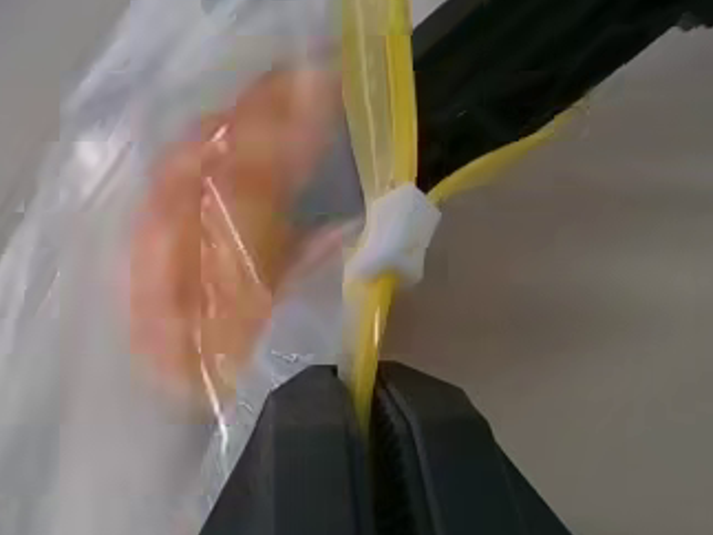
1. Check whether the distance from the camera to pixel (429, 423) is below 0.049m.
No
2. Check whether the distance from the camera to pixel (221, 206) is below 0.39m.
Yes
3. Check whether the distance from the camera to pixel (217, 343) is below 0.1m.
No
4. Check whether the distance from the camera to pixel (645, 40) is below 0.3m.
Yes
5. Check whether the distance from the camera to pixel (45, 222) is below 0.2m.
No
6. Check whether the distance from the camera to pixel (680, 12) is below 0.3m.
Yes
